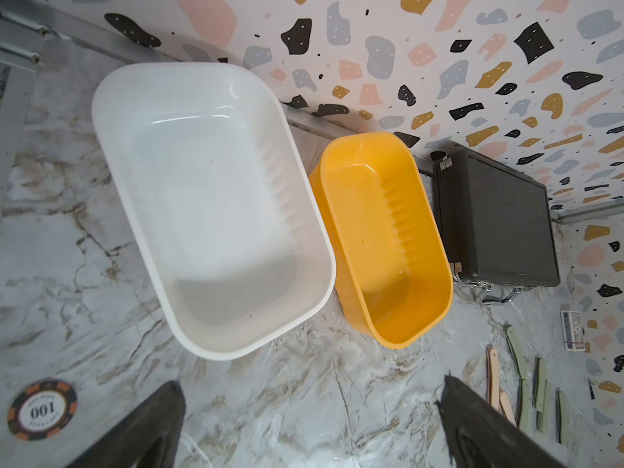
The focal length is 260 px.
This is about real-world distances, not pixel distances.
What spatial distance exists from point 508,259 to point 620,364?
54.2cm

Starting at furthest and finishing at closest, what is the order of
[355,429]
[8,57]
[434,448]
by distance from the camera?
[434,448] > [355,429] > [8,57]

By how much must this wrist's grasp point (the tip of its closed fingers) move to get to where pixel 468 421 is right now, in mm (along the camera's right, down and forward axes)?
(45, -3, -19)

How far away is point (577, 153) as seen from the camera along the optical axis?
1.592 ft

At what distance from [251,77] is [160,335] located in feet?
0.83

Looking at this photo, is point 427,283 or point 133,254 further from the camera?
point 427,283

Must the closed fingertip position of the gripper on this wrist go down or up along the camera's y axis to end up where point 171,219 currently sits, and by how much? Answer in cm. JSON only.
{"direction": "up", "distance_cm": 6.7}

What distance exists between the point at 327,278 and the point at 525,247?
1.379 ft

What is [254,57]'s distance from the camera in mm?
309

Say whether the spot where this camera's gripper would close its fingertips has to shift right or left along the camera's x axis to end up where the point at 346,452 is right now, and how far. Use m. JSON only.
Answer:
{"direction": "right", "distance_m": 0.042}

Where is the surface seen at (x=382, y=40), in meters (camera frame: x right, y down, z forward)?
(0.075, -0.190, 0.284)

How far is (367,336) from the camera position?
0.36 metres

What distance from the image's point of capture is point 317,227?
0.28 metres

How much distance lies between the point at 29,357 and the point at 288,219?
0.821 feet

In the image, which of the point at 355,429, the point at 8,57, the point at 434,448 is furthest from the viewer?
the point at 434,448

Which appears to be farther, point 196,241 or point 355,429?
point 355,429

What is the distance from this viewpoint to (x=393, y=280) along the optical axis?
39.5 cm

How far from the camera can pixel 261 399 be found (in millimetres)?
279

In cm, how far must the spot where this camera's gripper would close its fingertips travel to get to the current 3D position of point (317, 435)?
26.6

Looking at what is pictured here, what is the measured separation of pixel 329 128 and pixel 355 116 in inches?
1.63

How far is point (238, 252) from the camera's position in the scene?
29.5 centimetres

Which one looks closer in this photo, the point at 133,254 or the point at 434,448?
the point at 133,254

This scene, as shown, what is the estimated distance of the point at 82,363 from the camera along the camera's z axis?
0.22m

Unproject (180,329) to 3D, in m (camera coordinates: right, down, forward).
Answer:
(-0.101, 0.069, 0.201)

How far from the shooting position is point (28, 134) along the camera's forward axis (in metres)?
0.23

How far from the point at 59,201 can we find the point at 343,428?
373 millimetres

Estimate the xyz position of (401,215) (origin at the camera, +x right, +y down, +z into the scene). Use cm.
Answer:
(13.4, -2.5, 39.3)
